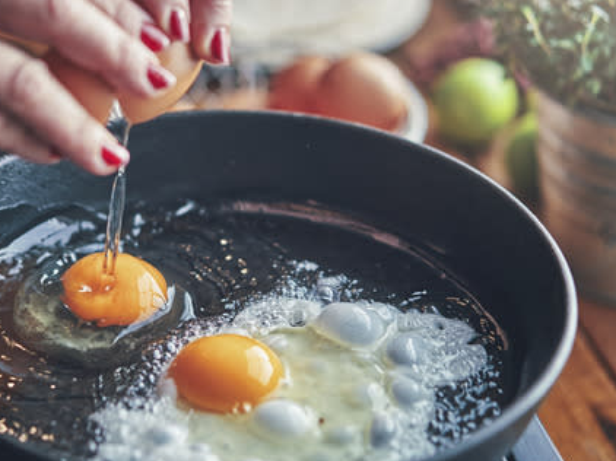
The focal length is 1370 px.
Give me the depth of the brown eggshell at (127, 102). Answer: Close to 0.508 m.
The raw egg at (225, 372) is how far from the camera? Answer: Its depth is about 0.520 m.
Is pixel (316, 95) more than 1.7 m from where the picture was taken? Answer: no
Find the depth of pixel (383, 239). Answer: 0.607 m.
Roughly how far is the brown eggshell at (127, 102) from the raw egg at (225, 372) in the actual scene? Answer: Around 0.109 m.
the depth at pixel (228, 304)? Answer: 0.577 m or so.
